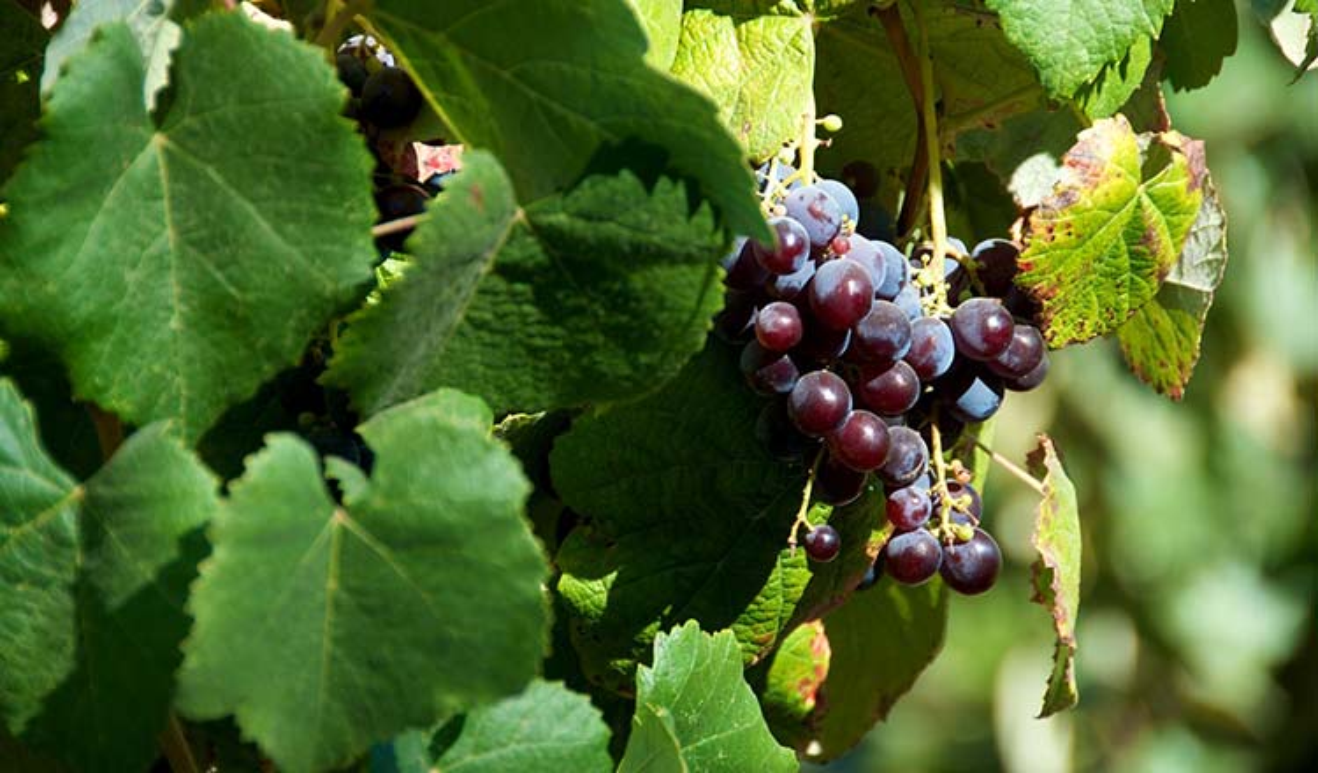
Question: Give the depth of the large green leaf @ column 538, row 296 relative to the camera. Give it in meters.
Answer: 0.705

Question: Planning a pinch grasp: is the grape bunch @ column 879, row 369 narrower than the 0.05 m finger gap?
Answer: no

Question: Please estimate the real-world length of the grape bunch @ column 879, row 369, taking its longest visible dimension. Give it in meters.
Answer: 0.142

Question: What depth would a depth sensor at the camera report for the grape bunch @ column 879, row 369, in meters?
Answer: 0.819

